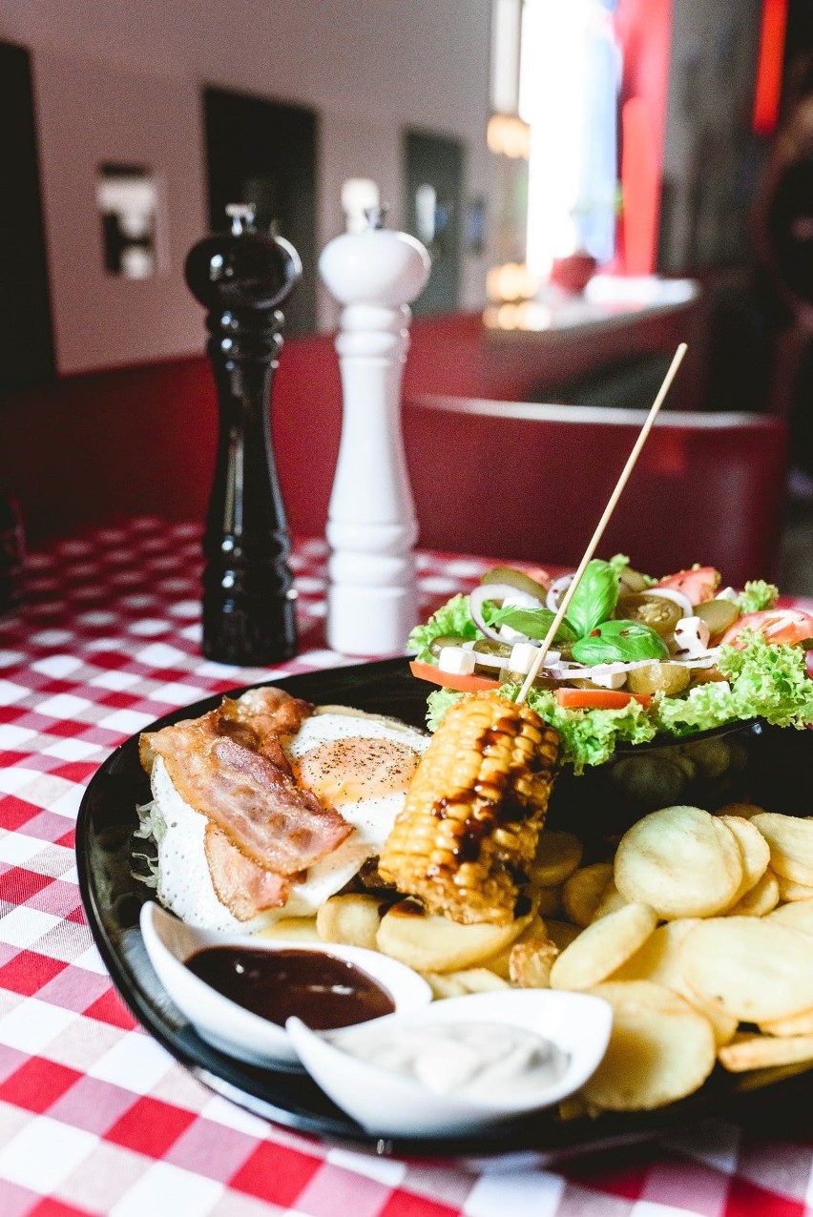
Before I do anything, I need to know how wide the grilled corn on the cob is. Round it.
approx. 4 centimeters
Checking: how far is the white ceramic sauce dish at (451,1109) from my camera right now? Round it.
approx. 42 centimeters
Can you see whether the white pepper grinder at (374,441) or the grilled corn on the cob is farther from the camera?
the white pepper grinder
What is the true length of the black pepper grinder at (245,444), not its size in pixels? Round it.
approx. 22 centimeters
